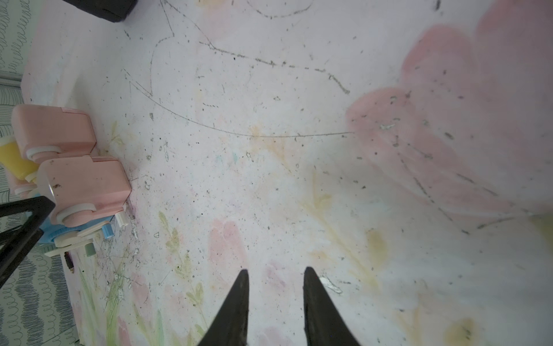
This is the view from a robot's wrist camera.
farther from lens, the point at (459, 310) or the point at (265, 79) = the point at (265, 79)
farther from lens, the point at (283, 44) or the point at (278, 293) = the point at (278, 293)
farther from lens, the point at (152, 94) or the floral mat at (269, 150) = the point at (152, 94)
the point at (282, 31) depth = 0.145 m
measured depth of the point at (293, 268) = 0.160 m
